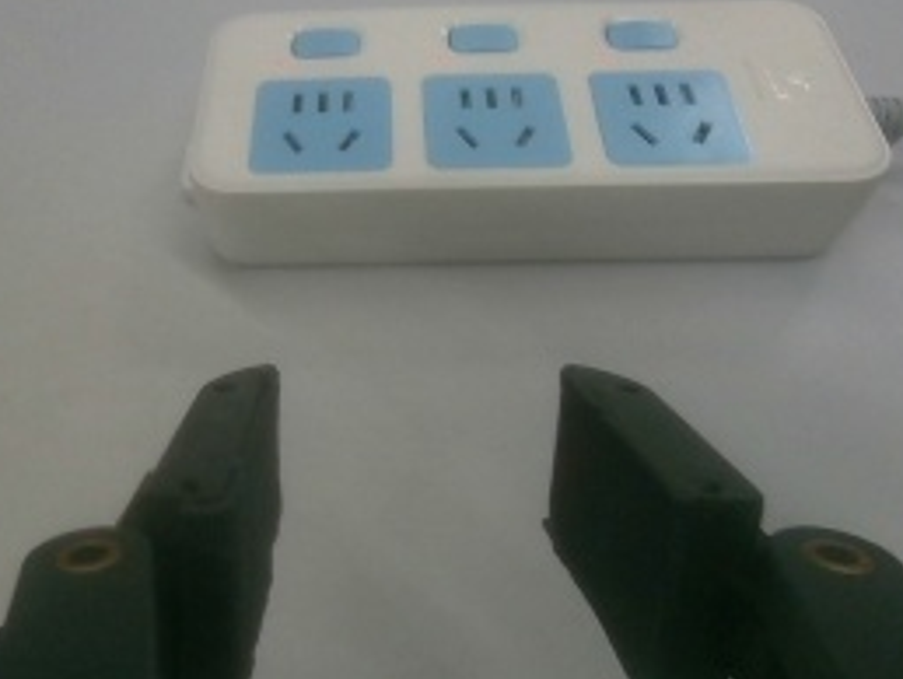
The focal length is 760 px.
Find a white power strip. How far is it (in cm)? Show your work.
Pixel: (579, 131)
Endpoints: (193, 136), (876, 127)
Span in pixels = √((876 − 193)² + (136 − 127)²) = 683 px
True span ≈ 16.6 cm
Depth = focal length × true span / span in pixels = 760 × 16.6 / 683 = 18.5 cm
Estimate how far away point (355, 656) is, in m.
0.151
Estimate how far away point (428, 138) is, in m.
0.184
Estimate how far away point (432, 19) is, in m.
0.209
